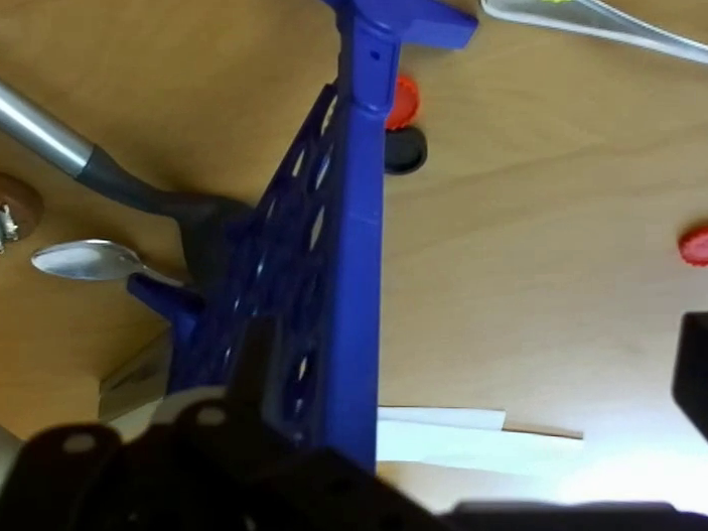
The z-distance from the camera to the surface at 423,8 is 32.7 cm.
The surface at 622,101 and the surface at 528,529 differ in depth, and the closer of them is the surface at 528,529.
The surface at 616,509 has a depth from the camera of 9.8 cm.
From the viewpoint of this photo, the surface at 551,244 is 46.6 cm away.
